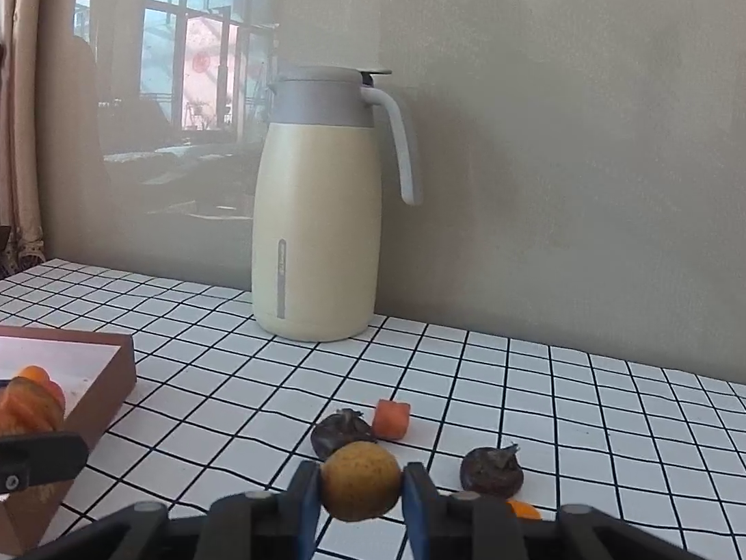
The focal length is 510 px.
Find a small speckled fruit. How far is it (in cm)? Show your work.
Pixel: (361, 476)
Endpoints: (360, 441), (360, 520)
Apparent span = 520 - 441 = 79 px
Real span: about 2.2 cm
Depth = focal length * real span / apparent span = 510 * 2.2 / 79 = 14.2 cm
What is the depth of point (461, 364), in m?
0.504
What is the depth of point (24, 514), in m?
0.232
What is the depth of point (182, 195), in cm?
65.4
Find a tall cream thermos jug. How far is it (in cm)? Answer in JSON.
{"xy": [319, 177], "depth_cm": 45.4}
